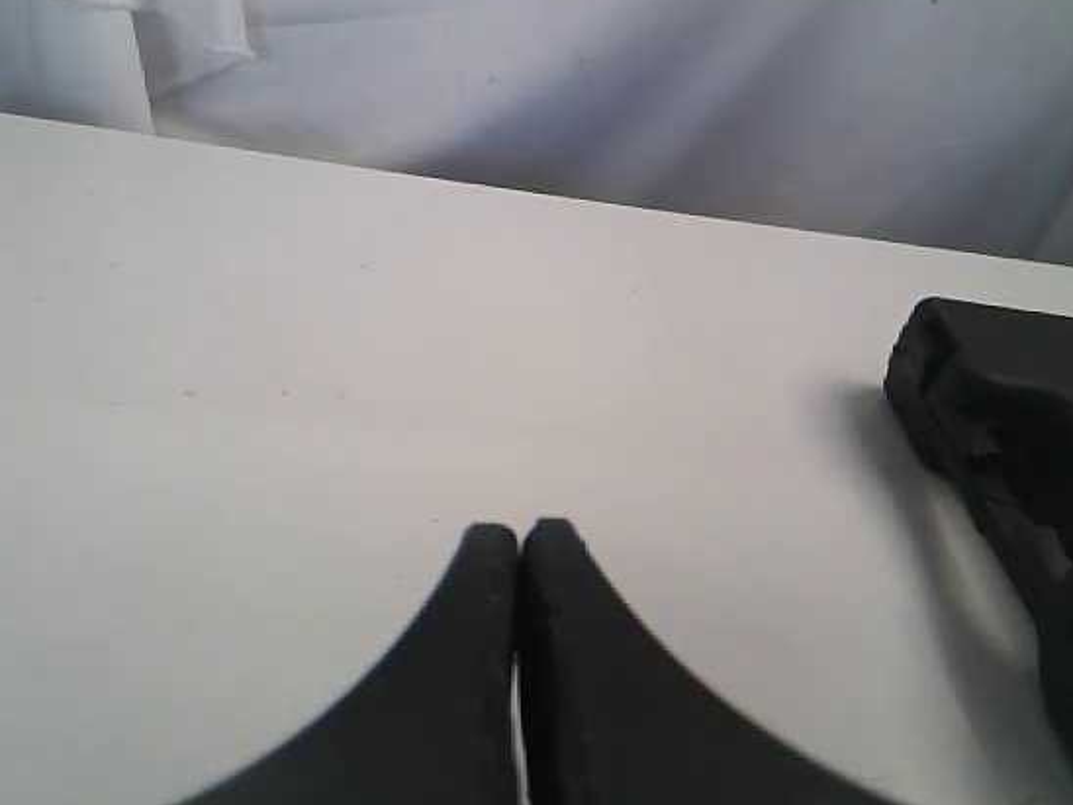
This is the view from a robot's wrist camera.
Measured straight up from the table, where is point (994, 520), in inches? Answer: It's 1.2 inches up.
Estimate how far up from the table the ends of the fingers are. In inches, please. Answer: I'd estimate 7.0 inches.
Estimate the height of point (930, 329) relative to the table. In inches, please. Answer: It's 2.1 inches up.
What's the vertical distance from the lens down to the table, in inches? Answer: The camera is at 10.6 inches.
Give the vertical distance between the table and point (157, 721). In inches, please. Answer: It's 0.0 inches up.
